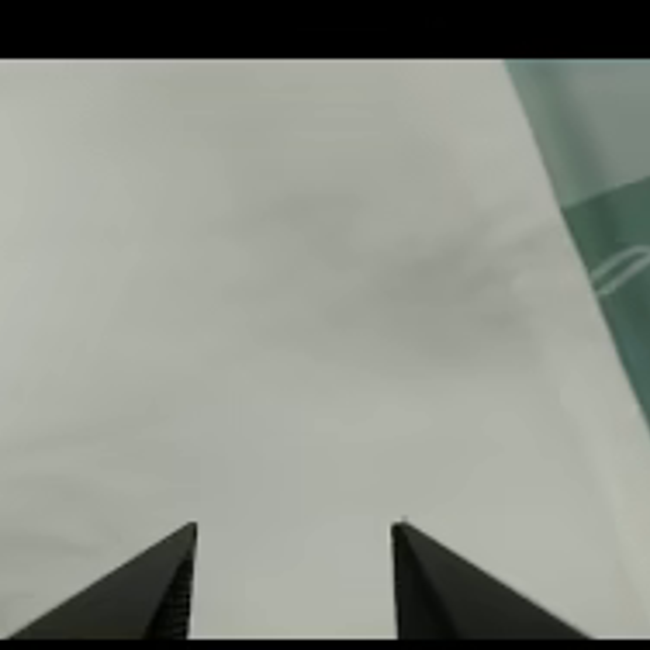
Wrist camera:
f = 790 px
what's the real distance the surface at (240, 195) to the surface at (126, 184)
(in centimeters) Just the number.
5.3

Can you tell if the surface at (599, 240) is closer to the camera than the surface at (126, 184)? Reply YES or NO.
YES

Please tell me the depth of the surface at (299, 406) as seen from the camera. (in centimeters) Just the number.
27.0

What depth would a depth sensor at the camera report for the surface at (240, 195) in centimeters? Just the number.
26.3

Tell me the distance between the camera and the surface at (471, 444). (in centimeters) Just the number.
23.5

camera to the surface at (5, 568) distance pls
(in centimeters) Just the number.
34.2

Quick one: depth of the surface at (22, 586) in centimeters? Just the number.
34.1

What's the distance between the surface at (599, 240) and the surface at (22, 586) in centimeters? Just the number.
28.2

